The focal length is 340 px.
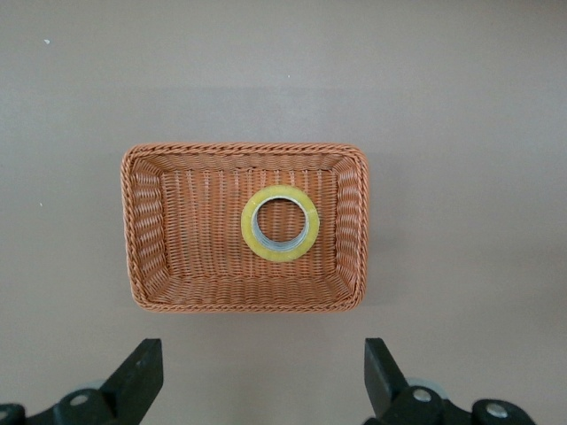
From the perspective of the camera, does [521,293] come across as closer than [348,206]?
No

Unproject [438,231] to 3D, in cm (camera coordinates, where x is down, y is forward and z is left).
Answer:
(2.4, 55.1, -24.4)

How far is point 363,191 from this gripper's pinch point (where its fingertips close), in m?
0.351

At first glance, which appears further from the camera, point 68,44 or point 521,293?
point 521,293

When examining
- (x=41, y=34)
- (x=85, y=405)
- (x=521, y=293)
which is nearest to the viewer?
(x=85, y=405)

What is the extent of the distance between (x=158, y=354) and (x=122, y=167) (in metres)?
0.383

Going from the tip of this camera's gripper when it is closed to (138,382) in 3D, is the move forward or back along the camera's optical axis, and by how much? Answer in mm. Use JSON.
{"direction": "back", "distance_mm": 38}

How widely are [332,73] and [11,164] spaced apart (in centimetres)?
51.2

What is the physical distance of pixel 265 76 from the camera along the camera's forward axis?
51.5cm

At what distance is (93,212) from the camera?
1.764ft

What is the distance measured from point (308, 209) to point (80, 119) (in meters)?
0.373

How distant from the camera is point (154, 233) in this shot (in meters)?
0.525

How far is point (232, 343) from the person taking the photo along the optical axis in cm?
57.0

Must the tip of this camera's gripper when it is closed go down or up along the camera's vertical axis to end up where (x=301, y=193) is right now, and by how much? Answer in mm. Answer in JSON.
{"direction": "up", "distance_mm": 95}

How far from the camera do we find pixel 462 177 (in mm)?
540

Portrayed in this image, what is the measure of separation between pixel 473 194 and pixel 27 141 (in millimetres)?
699

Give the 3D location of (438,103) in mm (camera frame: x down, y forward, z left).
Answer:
(-174, 524, -235)

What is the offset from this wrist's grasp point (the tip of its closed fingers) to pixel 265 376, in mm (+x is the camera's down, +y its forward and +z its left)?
(209, 414, 25)

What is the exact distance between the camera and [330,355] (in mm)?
575

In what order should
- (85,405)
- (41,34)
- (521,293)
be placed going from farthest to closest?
(521,293) → (41,34) → (85,405)

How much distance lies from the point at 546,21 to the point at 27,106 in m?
0.789

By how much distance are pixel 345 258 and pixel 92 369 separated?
0.460 metres

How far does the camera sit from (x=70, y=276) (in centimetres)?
55.1

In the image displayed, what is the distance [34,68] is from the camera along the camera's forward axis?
0.508 metres

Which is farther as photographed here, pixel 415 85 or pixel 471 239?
pixel 471 239

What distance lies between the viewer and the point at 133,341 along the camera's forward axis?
1.859 feet

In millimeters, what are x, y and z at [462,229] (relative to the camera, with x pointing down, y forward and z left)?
(22, 551, -283)
